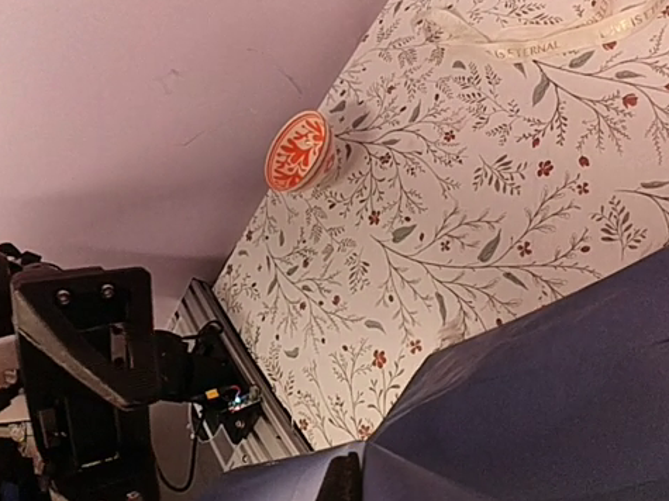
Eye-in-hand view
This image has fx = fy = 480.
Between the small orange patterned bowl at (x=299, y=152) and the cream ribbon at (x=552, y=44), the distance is 0.347 metres.
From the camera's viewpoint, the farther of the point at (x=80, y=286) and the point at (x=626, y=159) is the point at (x=626, y=159).
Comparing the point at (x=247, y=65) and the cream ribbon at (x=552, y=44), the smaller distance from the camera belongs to the cream ribbon at (x=552, y=44).
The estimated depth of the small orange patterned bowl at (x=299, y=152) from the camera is 0.628 metres.
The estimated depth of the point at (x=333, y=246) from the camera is 0.586 metres.
